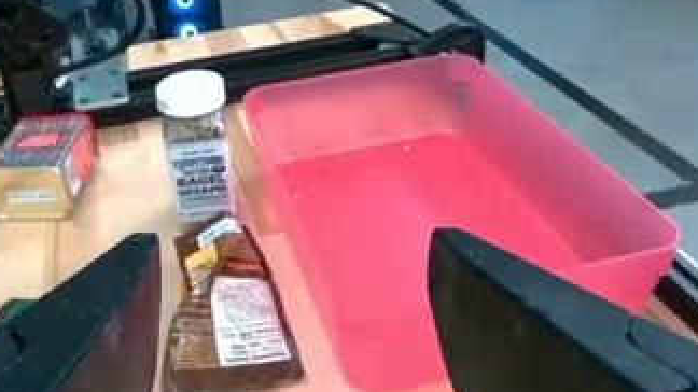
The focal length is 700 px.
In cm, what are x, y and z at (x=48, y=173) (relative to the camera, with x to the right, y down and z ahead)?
(-22.2, -1.6, 49.4)

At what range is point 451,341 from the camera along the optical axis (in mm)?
111

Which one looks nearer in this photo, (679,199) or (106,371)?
(106,371)

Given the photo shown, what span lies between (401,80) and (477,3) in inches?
128.30

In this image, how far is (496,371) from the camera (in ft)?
0.32

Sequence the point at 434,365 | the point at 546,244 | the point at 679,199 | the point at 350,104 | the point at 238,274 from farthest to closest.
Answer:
the point at 679,199 → the point at 350,104 → the point at 546,244 → the point at 238,274 → the point at 434,365

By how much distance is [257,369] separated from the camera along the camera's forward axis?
40.0cm

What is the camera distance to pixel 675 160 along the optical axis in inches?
95.50

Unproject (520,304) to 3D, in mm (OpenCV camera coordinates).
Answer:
(20, 13, 91)

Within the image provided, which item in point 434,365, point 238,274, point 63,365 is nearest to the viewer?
point 63,365

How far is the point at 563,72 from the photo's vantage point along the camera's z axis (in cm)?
299.2

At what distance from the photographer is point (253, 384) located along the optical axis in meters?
0.39

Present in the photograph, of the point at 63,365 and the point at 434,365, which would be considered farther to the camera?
the point at 434,365

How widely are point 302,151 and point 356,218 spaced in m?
0.09

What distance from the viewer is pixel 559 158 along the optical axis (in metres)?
0.50

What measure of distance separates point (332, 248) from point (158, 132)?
0.754 ft

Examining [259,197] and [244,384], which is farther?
[259,197]

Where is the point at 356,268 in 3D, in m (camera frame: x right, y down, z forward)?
(0.003, 0.048, 0.482)

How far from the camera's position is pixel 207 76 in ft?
1.57

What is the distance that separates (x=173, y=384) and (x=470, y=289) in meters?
0.32

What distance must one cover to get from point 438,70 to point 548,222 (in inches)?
6.30

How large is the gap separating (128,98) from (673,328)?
1.566ft

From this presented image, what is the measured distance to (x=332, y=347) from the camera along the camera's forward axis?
1.368 feet
